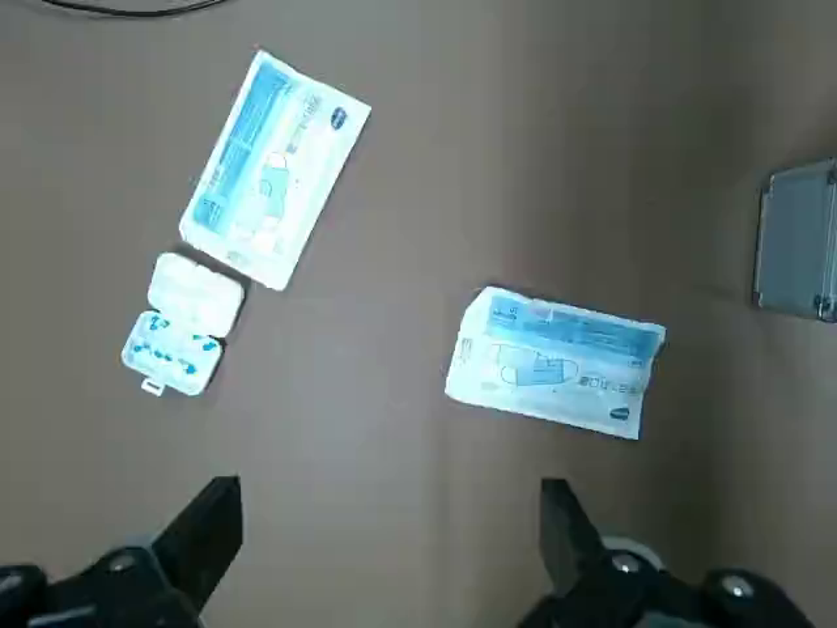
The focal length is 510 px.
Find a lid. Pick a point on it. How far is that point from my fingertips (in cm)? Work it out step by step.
Where the fingertips would meet: at (393, 486), depth ≈ 15.6 cm
Lid: at (196, 297), depth ≈ 62.0 cm
Forward = object depth - fingertip depth = 62.0 - 15.6 = 46.4 cm
Right of the fingertips ≈ -26.6 cm
Down from the fingertips ≈ -8.0 cm
Total distance = √(forward² + right² + down²) = √(46.4² + (-26.6)² + (-8.0)²) = 54.1 cm
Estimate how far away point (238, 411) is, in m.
0.65
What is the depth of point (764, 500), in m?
0.64
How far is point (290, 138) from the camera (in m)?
0.60
